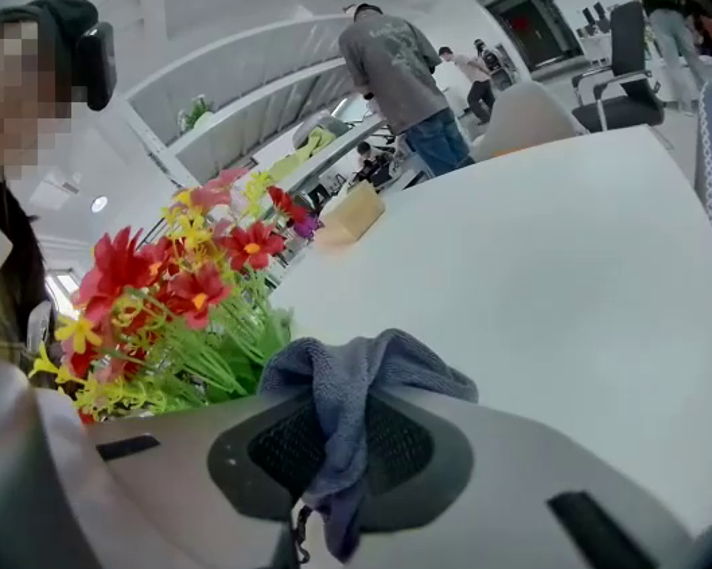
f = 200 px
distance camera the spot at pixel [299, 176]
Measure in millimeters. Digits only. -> 814
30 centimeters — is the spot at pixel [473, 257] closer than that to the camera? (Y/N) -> Y
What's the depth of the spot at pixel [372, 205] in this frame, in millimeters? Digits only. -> 436
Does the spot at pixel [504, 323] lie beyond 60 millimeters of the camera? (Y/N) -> Y
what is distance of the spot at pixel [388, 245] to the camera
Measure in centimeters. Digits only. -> 32
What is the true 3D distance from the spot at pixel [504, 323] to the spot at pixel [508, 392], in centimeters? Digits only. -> 5
